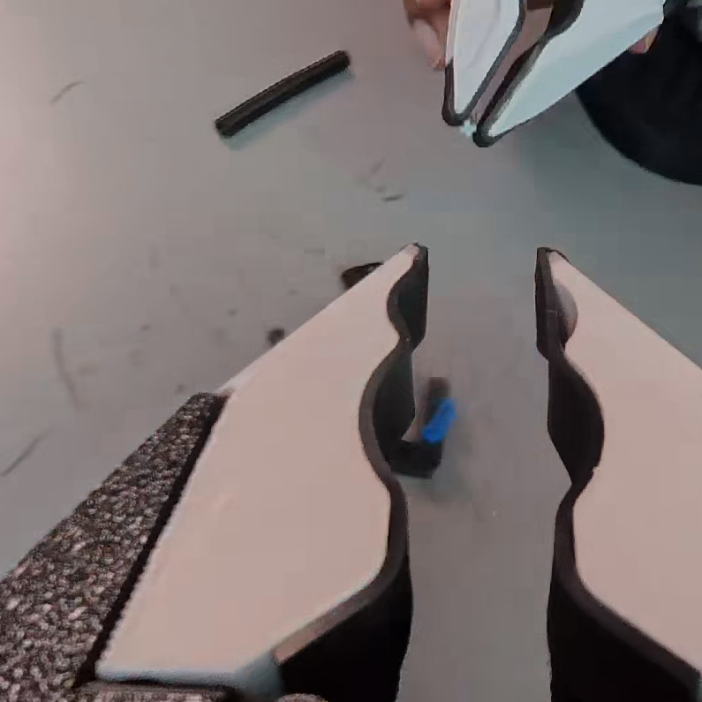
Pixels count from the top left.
How far apart, point to point, are the blue pin at 447,412 and the black ribbed hose at 282,94 (centimetres)? Return JSON. Answer: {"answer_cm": 14.3}
Can you measure pixel 425,445 to pixel 330,431 (centimetres)? Return JSON. Answer: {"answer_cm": 11.9}
How far is the black ribbed hose at 282,94 from me, looking through this camera (centimetres)? Return JSON. Answer: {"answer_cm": 27.5}
